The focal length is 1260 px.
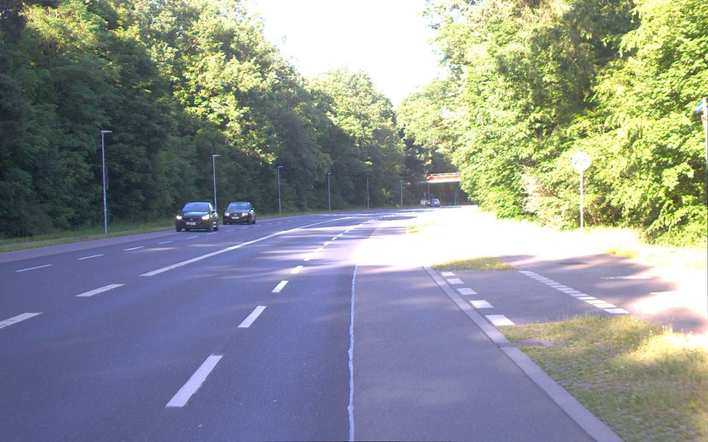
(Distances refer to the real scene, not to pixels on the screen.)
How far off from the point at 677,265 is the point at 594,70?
23.9 meters

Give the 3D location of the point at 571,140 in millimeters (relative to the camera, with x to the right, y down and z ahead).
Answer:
(8834, -3037, 50855)

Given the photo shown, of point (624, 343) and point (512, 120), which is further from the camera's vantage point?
point (512, 120)

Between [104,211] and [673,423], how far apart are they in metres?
65.9

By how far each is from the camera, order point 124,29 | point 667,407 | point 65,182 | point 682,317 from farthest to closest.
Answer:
point 124,29 → point 65,182 → point 682,317 → point 667,407

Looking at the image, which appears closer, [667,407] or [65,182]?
[667,407]

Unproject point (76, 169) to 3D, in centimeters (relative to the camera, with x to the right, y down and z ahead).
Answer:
(-1398, -235, 6414)

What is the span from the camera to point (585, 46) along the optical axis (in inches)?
1984

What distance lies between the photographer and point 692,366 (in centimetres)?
1116

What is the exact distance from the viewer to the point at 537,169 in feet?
190

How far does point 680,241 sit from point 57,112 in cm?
3333

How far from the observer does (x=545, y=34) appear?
51.6m

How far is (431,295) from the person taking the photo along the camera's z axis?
20.6m

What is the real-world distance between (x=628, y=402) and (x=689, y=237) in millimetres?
24182

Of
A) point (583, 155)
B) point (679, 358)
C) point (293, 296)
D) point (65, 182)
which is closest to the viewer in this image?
point (679, 358)

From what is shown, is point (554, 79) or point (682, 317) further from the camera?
point (554, 79)

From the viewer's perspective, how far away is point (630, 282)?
2255cm

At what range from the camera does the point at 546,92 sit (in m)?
51.3

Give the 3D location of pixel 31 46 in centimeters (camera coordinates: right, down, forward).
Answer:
(-1573, -832, 6220)

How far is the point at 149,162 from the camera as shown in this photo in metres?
74.9

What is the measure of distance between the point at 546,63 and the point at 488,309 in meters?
37.5

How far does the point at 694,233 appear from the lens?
3289cm

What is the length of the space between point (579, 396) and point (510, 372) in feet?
4.83
